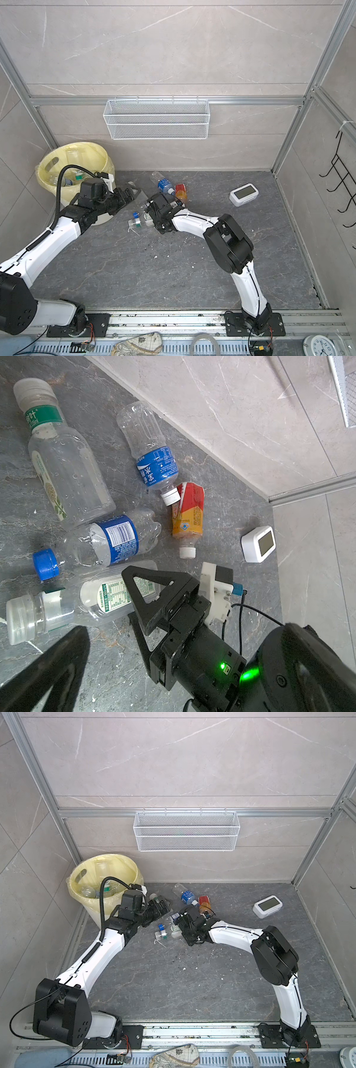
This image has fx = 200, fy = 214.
**Identify whichever of the spot at pixel (x=169, y=495) and the spot at pixel (x=302, y=430) lies farther from the camera.**
The spot at pixel (x=302, y=430).

**Identify whichever of the spot at pixel (x=194, y=466) and the spot at pixel (x=57, y=577) lies farther from the camera.**
The spot at pixel (x=194, y=466).

**Identify whichever of the spot at pixel (x=22, y=568) and the spot at pixel (x=168, y=517) lies farther from the camera.**
The spot at pixel (x=168, y=517).

